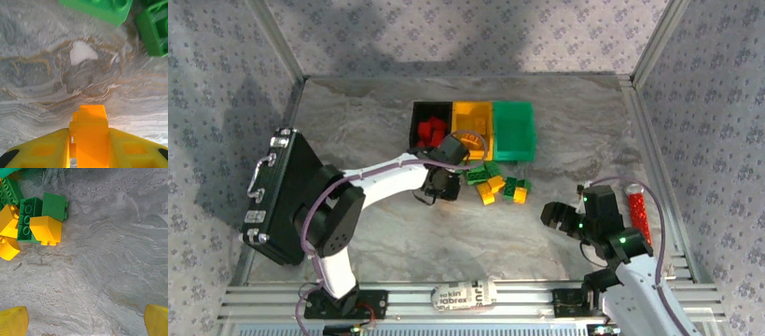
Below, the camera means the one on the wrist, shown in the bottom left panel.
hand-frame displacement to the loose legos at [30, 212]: Left: 79 mm / up: 41 mm / forward: 149 mm
